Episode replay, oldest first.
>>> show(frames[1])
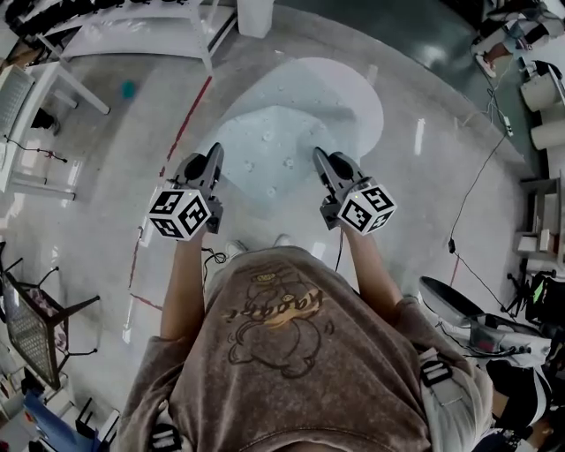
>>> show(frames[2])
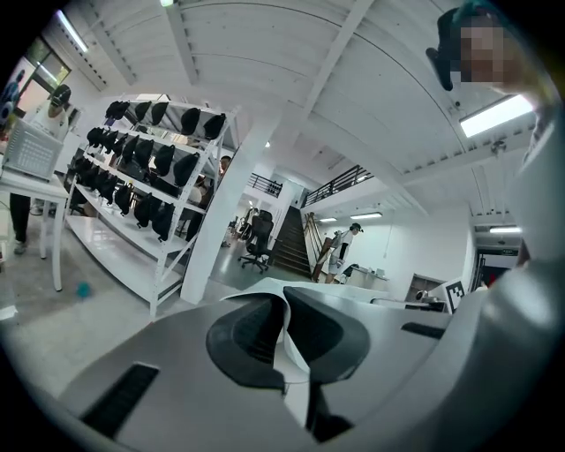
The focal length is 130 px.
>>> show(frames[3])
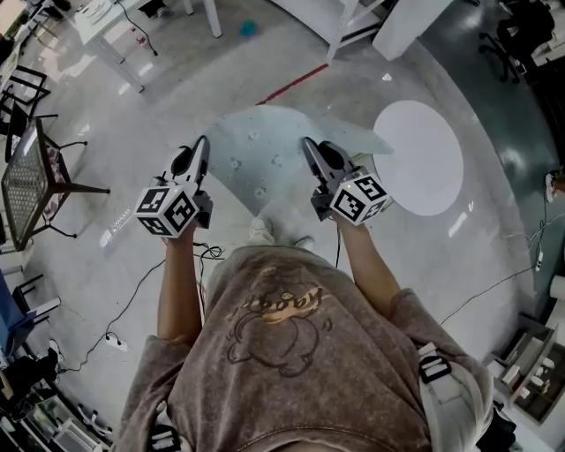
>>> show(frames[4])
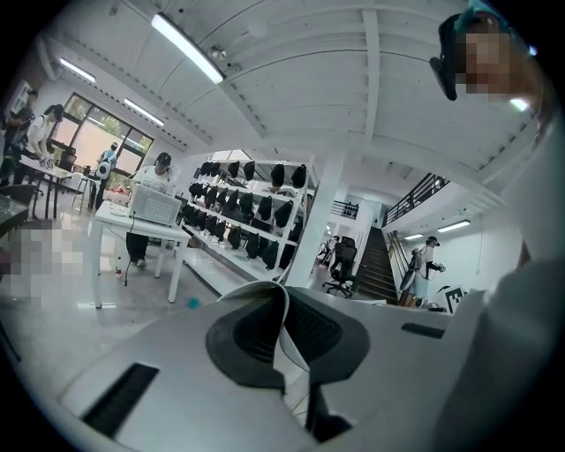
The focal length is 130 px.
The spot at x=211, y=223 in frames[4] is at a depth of 1.65 metres.
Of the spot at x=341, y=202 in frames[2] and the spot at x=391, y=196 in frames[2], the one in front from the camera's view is the spot at x=391, y=196 in frames[2].
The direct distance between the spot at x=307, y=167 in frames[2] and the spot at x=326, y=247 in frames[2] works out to 5.54 metres.
